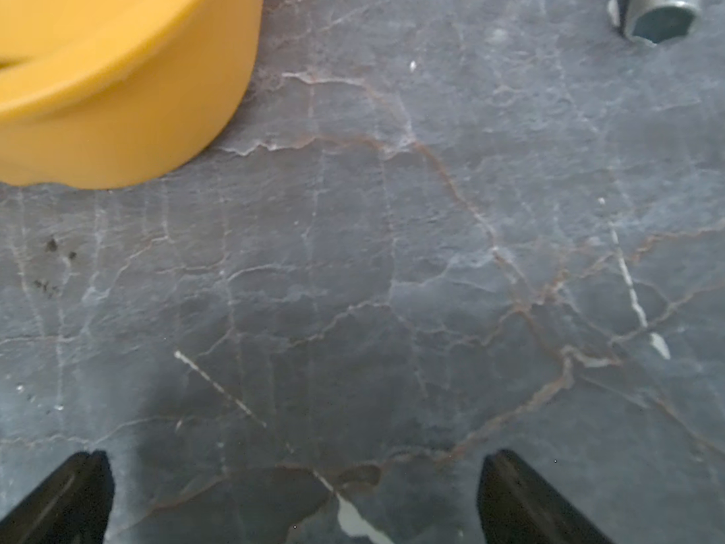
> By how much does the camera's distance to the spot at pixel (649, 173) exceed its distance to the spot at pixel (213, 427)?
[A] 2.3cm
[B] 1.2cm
A
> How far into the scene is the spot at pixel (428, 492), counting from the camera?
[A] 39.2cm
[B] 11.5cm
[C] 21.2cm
B
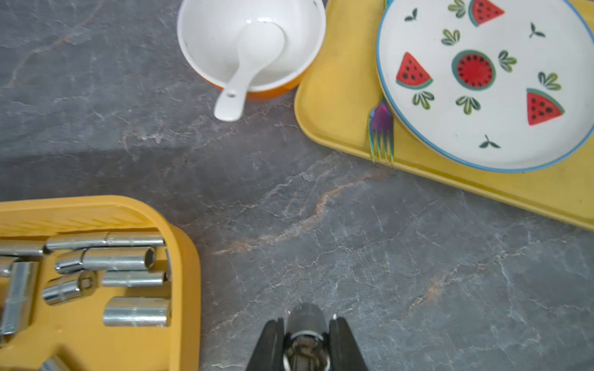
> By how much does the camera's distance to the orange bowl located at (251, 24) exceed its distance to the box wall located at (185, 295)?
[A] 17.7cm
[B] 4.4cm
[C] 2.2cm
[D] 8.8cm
D
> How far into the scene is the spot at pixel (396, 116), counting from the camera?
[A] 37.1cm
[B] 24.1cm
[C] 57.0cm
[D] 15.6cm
B
